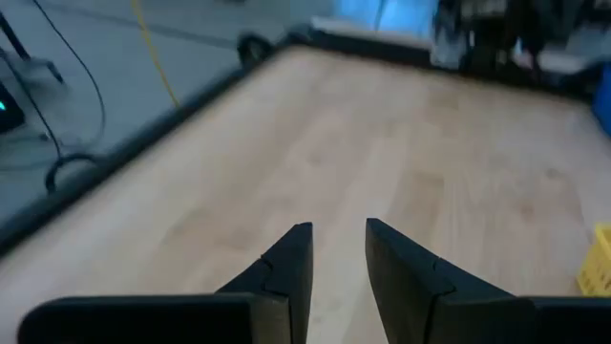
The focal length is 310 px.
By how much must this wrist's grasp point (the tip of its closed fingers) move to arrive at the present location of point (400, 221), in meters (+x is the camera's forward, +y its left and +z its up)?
(0.206, -0.084, -0.028)

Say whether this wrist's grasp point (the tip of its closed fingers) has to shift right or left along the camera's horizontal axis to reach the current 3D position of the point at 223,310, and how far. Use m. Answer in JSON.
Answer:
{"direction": "left", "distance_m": 0.020}

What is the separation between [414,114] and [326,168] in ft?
0.600

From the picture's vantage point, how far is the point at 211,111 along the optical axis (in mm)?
466

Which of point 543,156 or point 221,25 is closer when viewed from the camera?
point 543,156

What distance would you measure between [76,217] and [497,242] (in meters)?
0.425

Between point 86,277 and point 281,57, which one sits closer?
point 86,277

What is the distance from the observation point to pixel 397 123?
0.444m

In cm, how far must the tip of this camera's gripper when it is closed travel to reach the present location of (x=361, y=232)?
20.4

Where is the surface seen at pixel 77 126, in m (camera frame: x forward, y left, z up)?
(1.877, 1.410, 0.297)

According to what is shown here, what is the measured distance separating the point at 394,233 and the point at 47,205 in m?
0.364

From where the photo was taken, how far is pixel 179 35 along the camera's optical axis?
3.022 m

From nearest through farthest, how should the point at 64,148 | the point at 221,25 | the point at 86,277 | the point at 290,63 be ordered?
the point at 86,277
the point at 290,63
the point at 64,148
the point at 221,25

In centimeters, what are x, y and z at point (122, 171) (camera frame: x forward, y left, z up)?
(36.8, 22.2, 0.4)

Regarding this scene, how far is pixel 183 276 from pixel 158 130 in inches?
8.74

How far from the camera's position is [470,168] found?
1.227 ft

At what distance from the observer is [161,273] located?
272 mm

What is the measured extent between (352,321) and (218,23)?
143.83 inches

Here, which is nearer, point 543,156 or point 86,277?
point 86,277

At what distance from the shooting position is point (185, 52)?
2.726 metres

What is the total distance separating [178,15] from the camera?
11.317 ft

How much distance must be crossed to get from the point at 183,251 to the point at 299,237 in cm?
23.5

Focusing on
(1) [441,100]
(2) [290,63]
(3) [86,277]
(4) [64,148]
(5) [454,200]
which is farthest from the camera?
(4) [64,148]

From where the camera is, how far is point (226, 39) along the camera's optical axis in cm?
294.7

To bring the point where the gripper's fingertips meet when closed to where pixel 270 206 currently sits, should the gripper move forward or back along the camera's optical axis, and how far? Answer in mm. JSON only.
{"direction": "forward", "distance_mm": 220}

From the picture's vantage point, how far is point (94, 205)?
1.081 ft

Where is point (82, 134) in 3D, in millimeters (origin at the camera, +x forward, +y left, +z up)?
(1819, 1338, 243)
